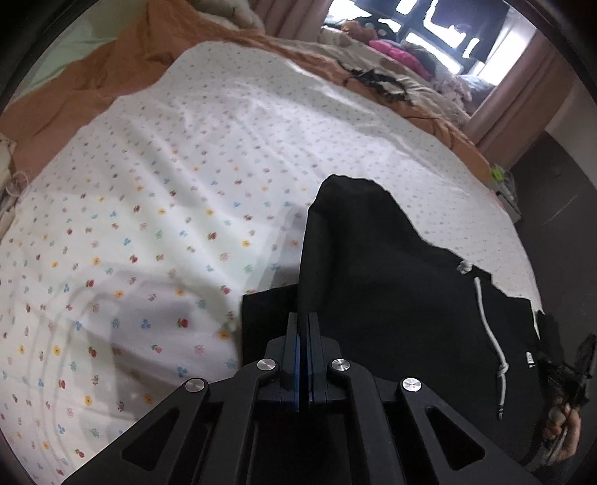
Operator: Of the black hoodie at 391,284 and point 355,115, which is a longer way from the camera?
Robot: point 355,115
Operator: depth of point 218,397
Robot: Looks like 0.063 m.
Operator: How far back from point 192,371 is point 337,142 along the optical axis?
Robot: 0.244 m farther.
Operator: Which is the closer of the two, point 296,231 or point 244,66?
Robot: Pretty sure it's point 296,231.
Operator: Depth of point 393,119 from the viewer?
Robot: About 0.491 m.
